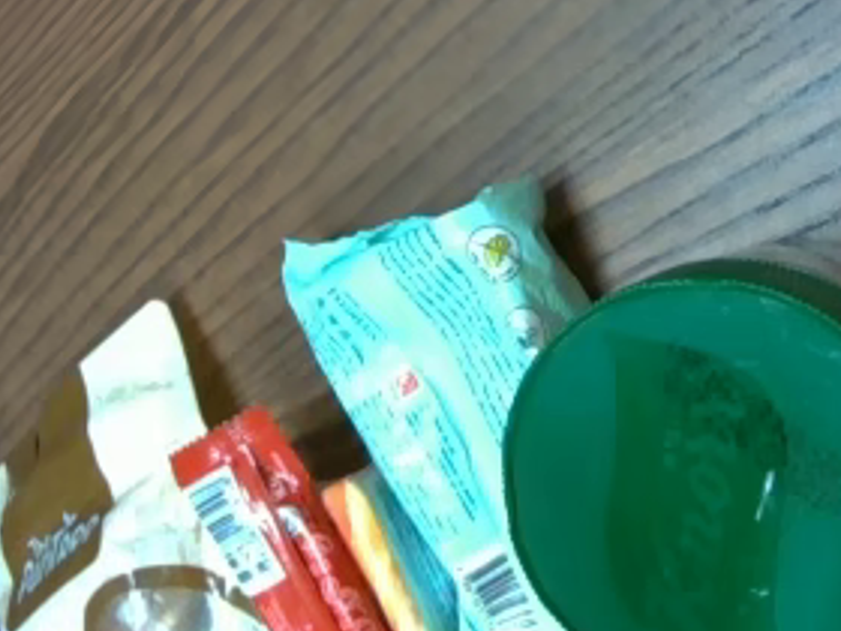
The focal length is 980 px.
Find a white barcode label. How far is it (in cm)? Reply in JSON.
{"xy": [220, 506], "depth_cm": 24.8}
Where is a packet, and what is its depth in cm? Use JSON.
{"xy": [434, 298], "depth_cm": 22.3}
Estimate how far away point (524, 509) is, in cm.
15.2
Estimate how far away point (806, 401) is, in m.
0.133
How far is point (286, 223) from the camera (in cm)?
27.9
